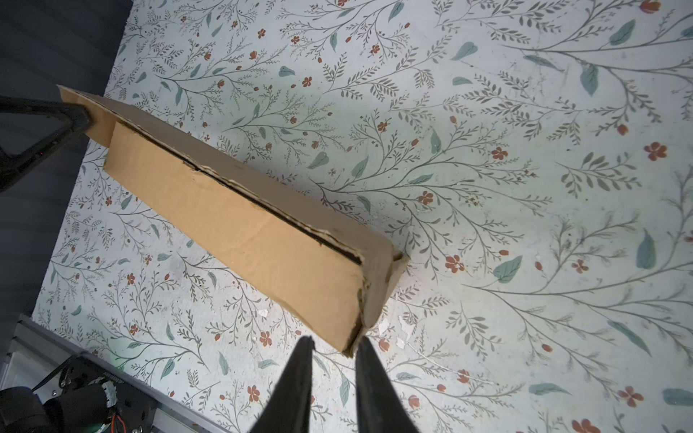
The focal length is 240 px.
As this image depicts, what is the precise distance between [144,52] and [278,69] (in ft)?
1.16

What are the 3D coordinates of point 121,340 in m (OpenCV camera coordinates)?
(-0.347, 0.198, 0.397)

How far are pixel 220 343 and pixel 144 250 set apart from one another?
8.40 inches

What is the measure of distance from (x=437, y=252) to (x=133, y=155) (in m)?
0.31

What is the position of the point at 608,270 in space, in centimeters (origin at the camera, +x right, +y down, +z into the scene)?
(25.6, 5.2, 22.6)

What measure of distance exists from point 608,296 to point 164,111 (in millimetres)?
674

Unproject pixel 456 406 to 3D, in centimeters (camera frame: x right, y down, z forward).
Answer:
(12.3, 18.4, 24.4)

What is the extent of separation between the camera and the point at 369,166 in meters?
0.32

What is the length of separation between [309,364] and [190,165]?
0.17m

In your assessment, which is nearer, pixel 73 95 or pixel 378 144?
pixel 73 95

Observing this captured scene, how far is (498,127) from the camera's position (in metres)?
0.28

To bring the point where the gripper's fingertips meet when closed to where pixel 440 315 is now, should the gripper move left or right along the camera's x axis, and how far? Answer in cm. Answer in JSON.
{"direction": "right", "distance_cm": 11.7}

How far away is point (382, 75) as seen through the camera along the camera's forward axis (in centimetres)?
33.7

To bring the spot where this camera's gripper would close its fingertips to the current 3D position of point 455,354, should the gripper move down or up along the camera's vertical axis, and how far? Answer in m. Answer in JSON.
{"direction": "down", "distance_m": 0.090}

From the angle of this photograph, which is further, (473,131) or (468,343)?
(473,131)

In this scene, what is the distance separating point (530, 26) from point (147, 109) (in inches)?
24.93

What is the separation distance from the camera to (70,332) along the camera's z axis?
1.434ft

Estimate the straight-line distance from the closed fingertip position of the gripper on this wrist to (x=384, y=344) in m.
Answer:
0.21

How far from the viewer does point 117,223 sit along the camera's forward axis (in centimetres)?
45.1

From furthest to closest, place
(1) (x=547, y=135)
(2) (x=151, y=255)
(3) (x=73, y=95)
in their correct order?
(2) (x=151, y=255) > (1) (x=547, y=135) > (3) (x=73, y=95)

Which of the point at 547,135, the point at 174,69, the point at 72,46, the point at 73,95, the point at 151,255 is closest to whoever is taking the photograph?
the point at 73,95

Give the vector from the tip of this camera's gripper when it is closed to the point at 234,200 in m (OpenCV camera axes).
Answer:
(-0.070, -0.058, 0.080)

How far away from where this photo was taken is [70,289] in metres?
0.46

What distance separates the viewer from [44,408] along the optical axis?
1.011ft

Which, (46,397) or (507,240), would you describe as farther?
(46,397)

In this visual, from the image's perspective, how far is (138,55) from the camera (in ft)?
1.73

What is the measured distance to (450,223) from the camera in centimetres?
27.6
